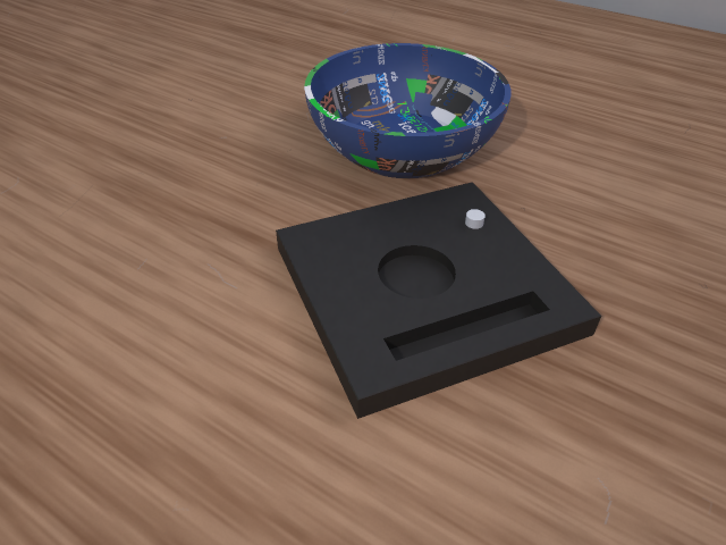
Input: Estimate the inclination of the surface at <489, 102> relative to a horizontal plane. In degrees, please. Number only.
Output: 67
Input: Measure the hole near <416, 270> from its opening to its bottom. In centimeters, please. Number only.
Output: 0.7
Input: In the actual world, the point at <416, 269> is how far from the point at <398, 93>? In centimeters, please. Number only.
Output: 19.6
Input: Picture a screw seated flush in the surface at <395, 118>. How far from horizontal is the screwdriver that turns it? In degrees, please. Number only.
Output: 89
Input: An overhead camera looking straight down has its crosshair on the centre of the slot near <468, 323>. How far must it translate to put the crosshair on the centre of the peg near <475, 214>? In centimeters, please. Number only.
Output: 8.0
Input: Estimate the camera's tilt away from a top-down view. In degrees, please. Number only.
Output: 47
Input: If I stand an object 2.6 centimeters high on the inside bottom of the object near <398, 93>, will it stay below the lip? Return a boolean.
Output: True
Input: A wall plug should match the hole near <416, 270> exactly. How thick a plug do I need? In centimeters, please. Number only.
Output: 4.1
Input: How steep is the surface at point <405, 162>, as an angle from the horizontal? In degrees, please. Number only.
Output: 63
